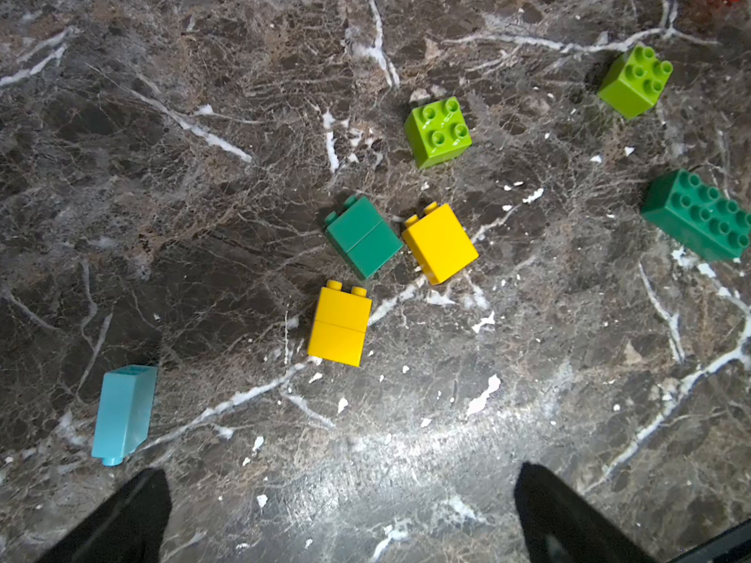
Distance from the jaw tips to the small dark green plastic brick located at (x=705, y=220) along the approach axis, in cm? 17.0 cm ahead.
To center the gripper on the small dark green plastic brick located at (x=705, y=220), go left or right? Right, I think.
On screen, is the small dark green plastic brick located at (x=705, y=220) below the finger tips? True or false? False.
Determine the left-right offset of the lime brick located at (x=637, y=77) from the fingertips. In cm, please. Roughly 20.7 cm to the right for the lime brick located at (x=637, y=77).
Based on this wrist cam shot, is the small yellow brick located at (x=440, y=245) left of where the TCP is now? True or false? False
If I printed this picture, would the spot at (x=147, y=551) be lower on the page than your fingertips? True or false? True.
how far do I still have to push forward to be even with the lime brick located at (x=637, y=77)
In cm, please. 21.6 cm.
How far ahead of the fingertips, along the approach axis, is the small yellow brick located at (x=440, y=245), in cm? Around 14.8 cm to go.
